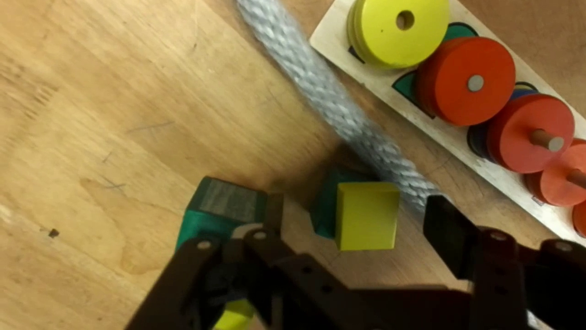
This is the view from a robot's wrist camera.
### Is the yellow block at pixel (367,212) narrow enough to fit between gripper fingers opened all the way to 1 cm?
No.

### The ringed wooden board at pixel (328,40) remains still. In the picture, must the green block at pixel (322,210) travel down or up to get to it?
Up.

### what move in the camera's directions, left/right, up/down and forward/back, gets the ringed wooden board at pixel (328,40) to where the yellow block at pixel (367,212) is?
Right by 1.8 cm, then down by 7.8 cm, then forward by 0.1 cm.

